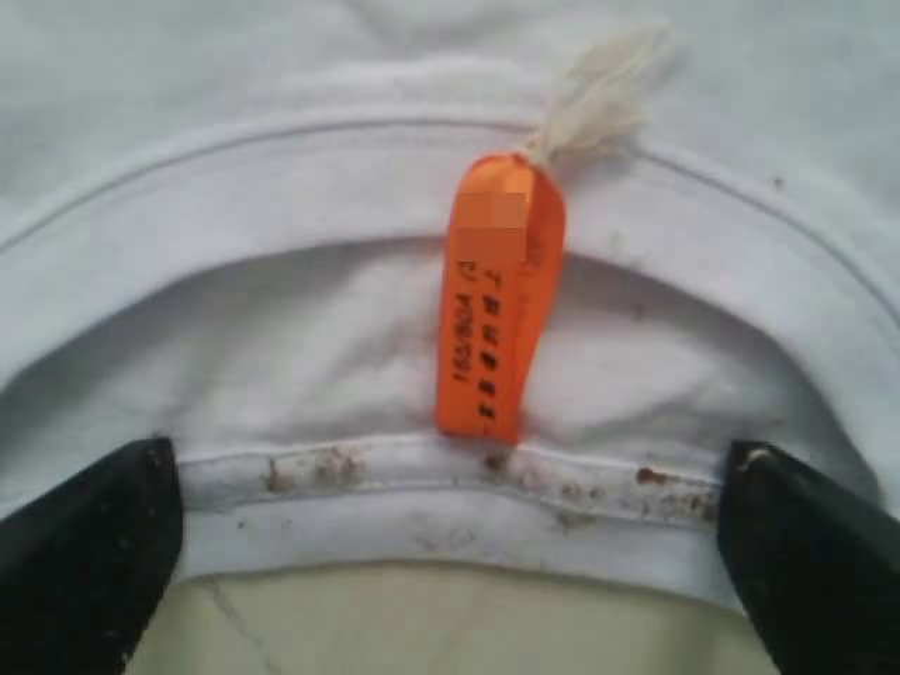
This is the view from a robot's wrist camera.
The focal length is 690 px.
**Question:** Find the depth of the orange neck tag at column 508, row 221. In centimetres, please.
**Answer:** 10.2 centimetres

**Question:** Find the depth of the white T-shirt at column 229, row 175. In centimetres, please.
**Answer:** 11.2 centimetres

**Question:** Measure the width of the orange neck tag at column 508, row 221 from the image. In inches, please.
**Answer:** 0.7 inches

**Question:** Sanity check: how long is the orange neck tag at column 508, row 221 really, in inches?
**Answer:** 1.8 inches

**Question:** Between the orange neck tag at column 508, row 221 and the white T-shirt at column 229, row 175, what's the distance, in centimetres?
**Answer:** 4.6 centimetres

